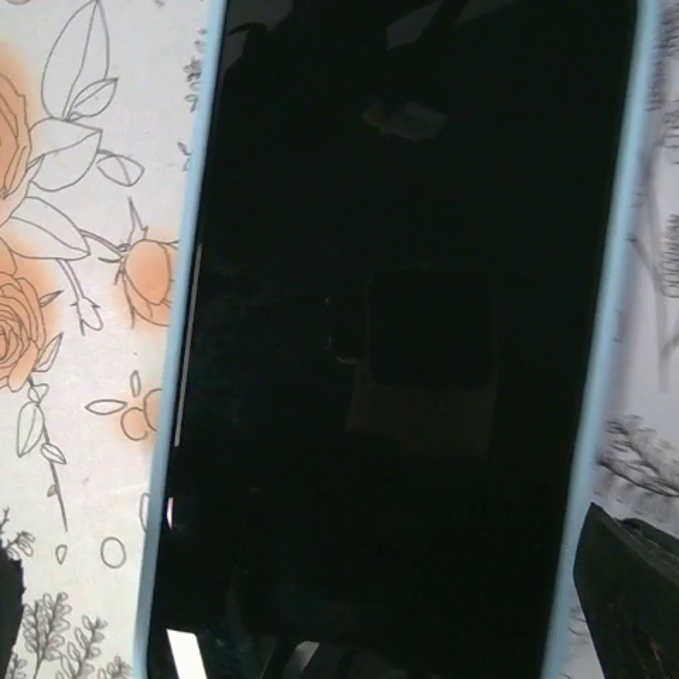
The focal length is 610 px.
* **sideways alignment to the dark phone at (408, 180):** right: 0.7 inches
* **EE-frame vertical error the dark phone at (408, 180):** up: 2.0 inches
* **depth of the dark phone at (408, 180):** 4.4 inches
